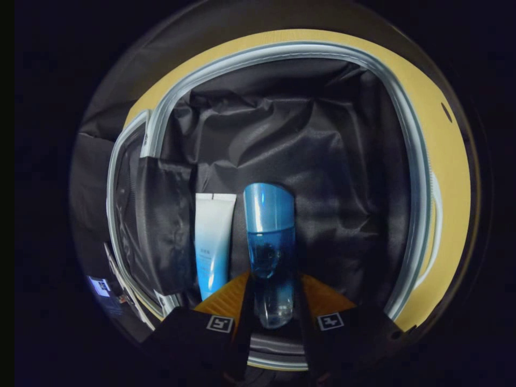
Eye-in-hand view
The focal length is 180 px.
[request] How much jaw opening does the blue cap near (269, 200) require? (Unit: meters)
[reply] 0.037
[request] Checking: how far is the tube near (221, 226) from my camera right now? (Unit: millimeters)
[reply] 163
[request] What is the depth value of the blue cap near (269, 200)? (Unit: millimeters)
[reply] 128
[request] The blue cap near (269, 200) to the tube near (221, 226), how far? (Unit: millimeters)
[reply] 63
